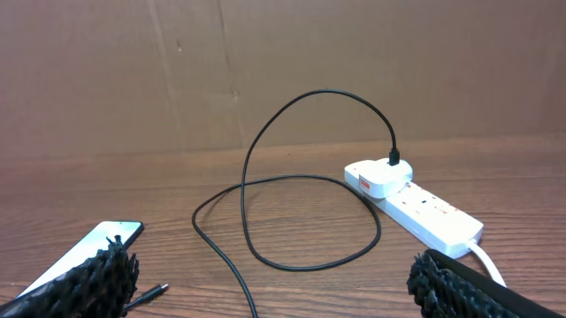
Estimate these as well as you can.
the phone at pixel (128,229) left-right relation to gripper:
left
fingertips to the phone at pixel (128,229) along approach axis:
25 centimetres
